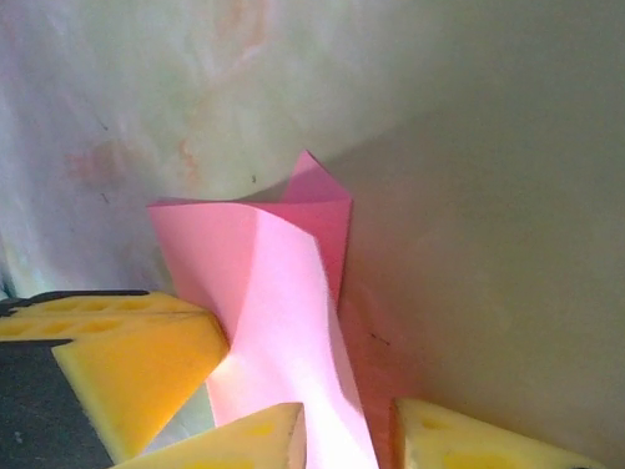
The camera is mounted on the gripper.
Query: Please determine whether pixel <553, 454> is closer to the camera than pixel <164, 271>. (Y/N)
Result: Y
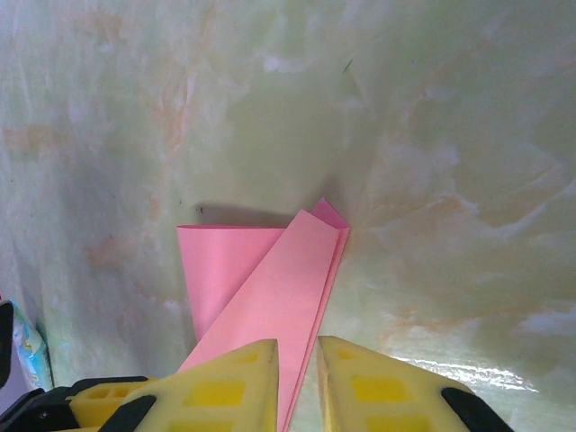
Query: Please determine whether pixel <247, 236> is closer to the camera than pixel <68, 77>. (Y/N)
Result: Y
